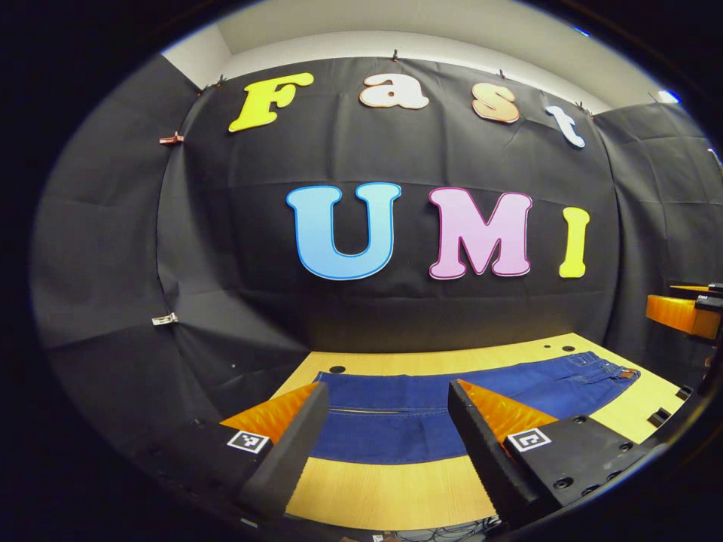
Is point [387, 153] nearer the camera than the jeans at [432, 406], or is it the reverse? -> the jeans at [432, 406]
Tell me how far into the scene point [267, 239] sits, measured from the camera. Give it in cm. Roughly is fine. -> 72 cm
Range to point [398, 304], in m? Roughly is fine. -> 0.75 m
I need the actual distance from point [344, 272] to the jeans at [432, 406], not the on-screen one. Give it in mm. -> 491 mm
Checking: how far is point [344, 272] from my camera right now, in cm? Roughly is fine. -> 72 cm
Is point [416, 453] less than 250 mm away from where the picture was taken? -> no
